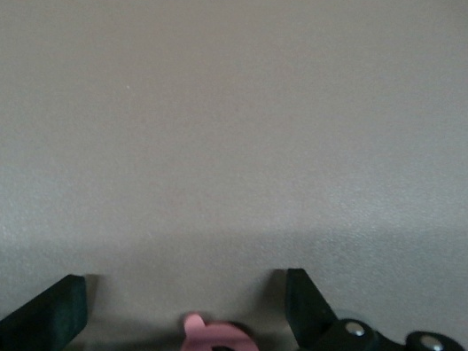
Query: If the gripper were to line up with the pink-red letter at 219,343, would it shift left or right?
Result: right
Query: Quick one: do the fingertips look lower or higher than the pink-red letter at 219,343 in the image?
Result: higher
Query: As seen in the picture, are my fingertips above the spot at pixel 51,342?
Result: yes
